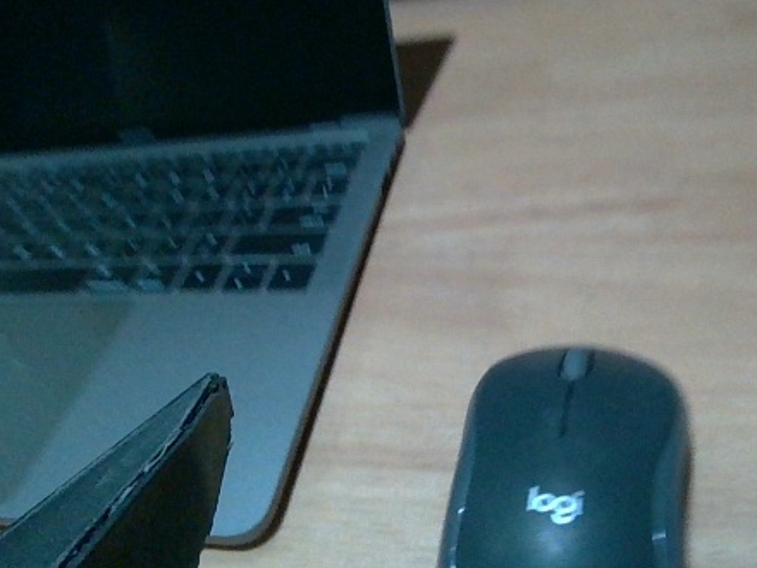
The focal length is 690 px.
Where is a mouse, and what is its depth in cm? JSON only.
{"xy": [563, 503], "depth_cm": 15.2}
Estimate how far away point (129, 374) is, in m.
0.23
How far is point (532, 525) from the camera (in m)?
0.15
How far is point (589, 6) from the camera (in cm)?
44.5
